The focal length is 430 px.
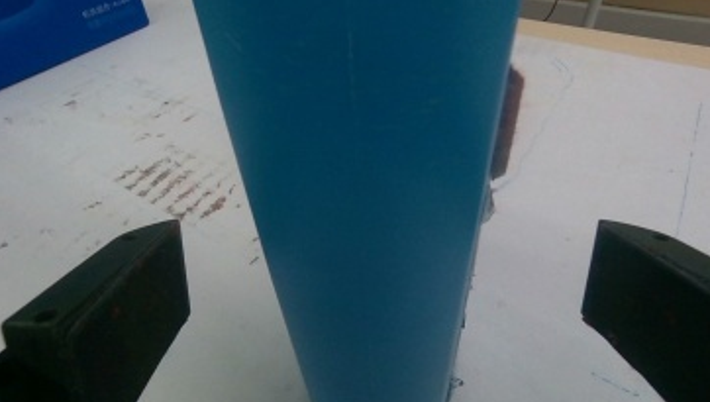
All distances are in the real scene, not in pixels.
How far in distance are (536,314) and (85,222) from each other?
0.227 m

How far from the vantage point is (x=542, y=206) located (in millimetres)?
211

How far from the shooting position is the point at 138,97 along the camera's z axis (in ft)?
1.025

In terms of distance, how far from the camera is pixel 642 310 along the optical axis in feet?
0.263

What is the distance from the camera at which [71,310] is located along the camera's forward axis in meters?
0.059

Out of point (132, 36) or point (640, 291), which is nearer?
point (640, 291)

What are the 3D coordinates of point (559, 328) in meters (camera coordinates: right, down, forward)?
(0.079, 0.049, 0.165)

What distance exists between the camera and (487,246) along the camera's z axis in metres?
0.196

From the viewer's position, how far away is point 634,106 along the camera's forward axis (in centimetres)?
26.7

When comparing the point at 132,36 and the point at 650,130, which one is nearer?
the point at 650,130

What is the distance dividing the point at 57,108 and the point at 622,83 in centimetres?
39.9

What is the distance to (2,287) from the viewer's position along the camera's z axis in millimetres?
198

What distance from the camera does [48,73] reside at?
35.1 centimetres

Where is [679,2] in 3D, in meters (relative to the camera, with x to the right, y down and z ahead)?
(1.796, -1.097, 2.420)

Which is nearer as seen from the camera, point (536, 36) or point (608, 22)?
point (536, 36)

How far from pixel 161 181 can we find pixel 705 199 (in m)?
0.283

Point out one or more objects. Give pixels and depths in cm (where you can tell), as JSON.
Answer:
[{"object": "blue bottle", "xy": [361, 173]}, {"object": "blue box", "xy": [26, 14], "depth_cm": 32.5}]

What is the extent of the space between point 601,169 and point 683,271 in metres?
0.174
